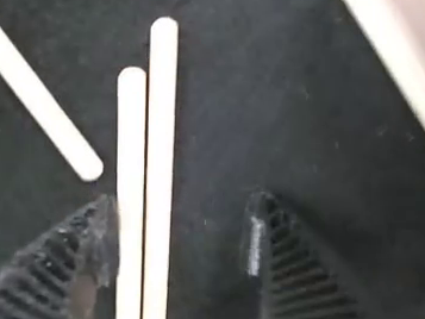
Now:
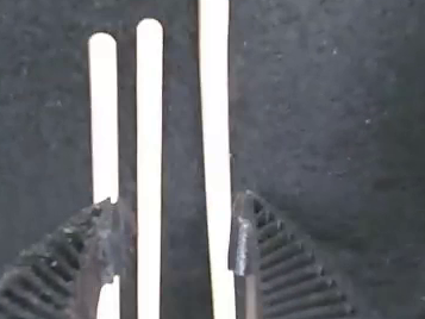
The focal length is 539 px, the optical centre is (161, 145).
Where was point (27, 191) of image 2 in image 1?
out of view
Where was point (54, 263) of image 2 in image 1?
on the gripper
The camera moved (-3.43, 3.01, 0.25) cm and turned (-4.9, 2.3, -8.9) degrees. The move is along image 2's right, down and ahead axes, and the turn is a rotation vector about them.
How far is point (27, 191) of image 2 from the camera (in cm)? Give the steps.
In image 1: out of view, so can't triangulate
Depth by eye ≈ 13.7 cm
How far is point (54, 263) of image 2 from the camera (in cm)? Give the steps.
In image 1: it moves with the camera, so can't triangulate
Depth by eye ≈ 10.3 cm
